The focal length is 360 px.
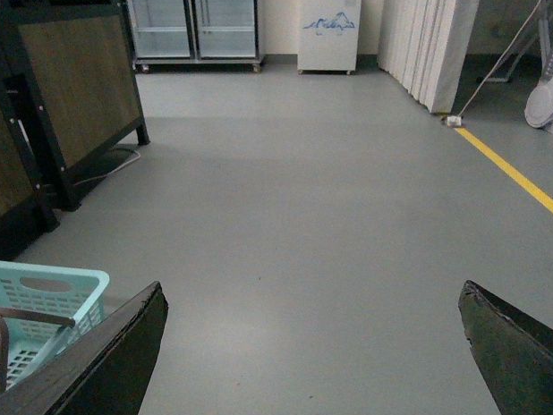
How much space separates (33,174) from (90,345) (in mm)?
1270

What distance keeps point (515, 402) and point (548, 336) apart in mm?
17

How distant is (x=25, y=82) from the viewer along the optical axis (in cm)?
104.9

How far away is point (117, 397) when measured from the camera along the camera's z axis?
0.075 metres

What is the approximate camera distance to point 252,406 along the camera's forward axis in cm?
67.1

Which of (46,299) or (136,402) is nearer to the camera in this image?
(136,402)

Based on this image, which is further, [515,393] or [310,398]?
[310,398]

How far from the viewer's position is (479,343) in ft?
0.294

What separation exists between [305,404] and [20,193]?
3.303 ft

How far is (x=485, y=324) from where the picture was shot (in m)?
0.087

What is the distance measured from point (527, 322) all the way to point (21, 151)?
4.254ft

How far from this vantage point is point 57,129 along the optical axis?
1178mm

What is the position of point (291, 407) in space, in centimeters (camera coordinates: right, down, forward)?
(2.8, 37.9, 66.7)

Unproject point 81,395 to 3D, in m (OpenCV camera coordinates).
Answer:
(-0.035, 0.034, 0.064)

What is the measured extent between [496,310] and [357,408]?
26.90 inches

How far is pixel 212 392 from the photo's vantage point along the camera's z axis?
0.697m

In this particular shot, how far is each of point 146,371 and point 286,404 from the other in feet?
2.217

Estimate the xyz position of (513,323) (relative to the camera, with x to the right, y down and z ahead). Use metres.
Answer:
(0.053, 0.026, 0.079)

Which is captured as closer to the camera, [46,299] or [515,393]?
[515,393]

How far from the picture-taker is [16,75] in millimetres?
1031

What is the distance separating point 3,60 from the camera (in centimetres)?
97.5
